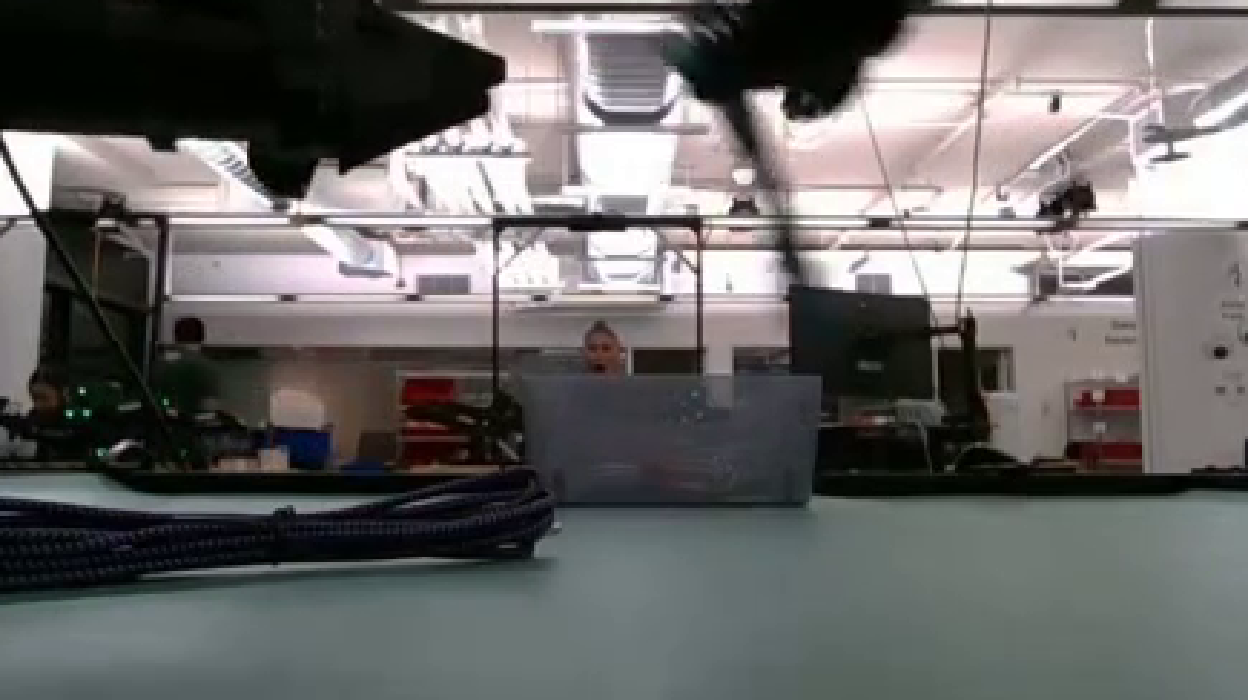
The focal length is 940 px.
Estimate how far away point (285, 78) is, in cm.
32.5
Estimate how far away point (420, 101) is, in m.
0.39
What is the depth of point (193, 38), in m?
0.36
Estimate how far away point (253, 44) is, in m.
0.31
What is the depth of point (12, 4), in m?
0.35
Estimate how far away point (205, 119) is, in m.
0.38
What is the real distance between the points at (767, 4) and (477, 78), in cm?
13.1
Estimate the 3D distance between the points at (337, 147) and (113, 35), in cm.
10.1
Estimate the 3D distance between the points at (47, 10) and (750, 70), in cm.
28.2
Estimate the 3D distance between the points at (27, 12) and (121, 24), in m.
0.03
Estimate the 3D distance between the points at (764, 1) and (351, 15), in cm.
17.6
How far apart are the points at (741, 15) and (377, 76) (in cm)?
16.0
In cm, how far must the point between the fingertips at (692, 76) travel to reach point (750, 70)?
2.6
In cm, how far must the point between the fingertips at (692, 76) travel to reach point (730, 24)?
2.7
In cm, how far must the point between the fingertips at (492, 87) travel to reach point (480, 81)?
2.7
